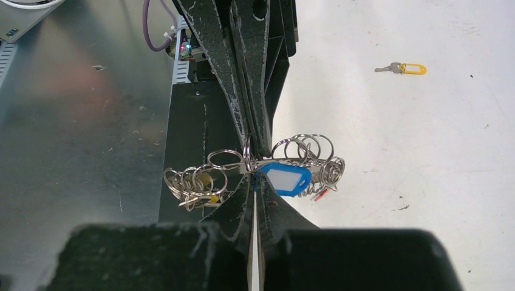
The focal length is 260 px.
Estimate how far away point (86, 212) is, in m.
0.391
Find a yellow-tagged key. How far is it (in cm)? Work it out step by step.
Position in the image: (413, 69)
Opposite edges: (399, 67), (426, 70)
Size in pixels = √((426 − 399)² + (70 − 67)²) = 27 px
True size ≈ 5.1 cm
Depth = focal length × true size ÷ size in pixels = 260 × 5.1 ÷ 27 = 49.1 cm
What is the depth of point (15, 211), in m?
0.396
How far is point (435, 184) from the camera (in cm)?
38.6
